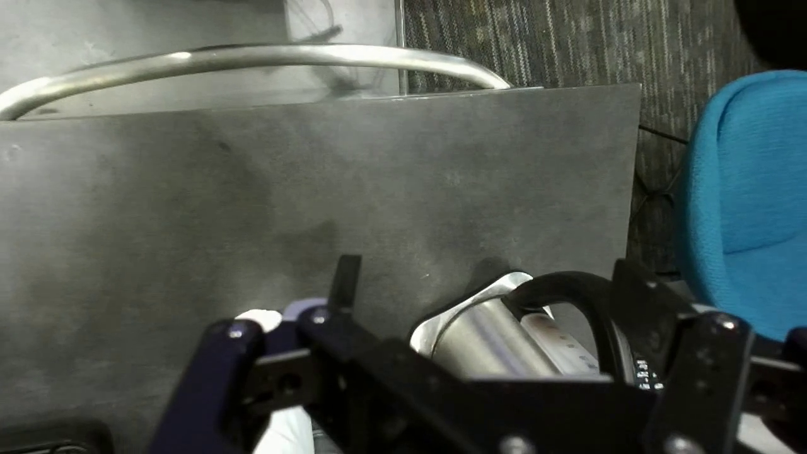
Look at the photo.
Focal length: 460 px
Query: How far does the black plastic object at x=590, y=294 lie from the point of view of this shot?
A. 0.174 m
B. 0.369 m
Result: B. 0.369 m
